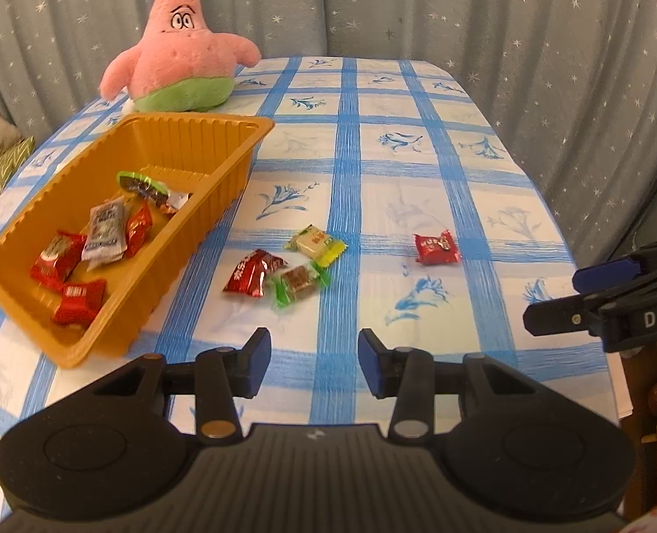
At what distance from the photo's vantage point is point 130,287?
0.167 metres

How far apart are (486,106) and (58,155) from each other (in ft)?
3.273

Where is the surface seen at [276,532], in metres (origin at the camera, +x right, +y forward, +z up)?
(-0.007, 0.036, -0.040)

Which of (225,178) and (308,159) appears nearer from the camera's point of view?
(225,178)

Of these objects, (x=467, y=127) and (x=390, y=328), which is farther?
(x=467, y=127)

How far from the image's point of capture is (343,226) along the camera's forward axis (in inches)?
11.34

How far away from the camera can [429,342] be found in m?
0.217

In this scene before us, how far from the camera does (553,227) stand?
285 mm

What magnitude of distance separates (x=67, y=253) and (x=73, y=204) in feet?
0.237

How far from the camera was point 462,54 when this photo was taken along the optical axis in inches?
24.04

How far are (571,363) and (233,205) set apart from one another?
0.332 meters

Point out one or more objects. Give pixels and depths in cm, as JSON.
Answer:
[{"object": "orange tray", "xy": [200, 223], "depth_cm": 25.3}]

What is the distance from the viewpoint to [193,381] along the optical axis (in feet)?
0.279

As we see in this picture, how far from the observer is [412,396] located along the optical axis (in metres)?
0.074

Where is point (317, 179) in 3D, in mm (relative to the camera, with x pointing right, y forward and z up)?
(-11, 331, 90)

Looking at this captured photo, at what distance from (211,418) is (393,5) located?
0.812 meters

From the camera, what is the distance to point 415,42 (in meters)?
0.605
